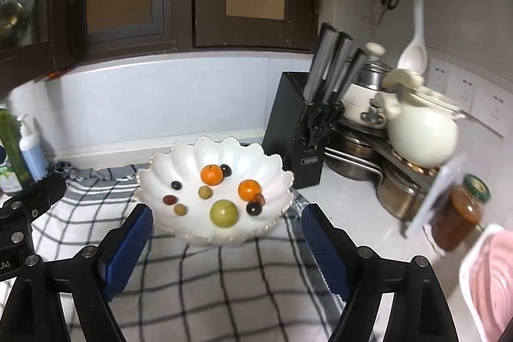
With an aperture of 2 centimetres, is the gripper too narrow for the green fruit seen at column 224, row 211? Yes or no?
yes

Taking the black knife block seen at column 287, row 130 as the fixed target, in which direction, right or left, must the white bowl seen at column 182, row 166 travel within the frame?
right

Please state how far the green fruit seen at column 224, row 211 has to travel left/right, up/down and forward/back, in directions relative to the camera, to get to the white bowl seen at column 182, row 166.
left: 9.3 centimetres, up: 6.0 centimetres and forward: 13.3 centimetres

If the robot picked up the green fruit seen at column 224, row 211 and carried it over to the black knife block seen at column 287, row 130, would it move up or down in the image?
up

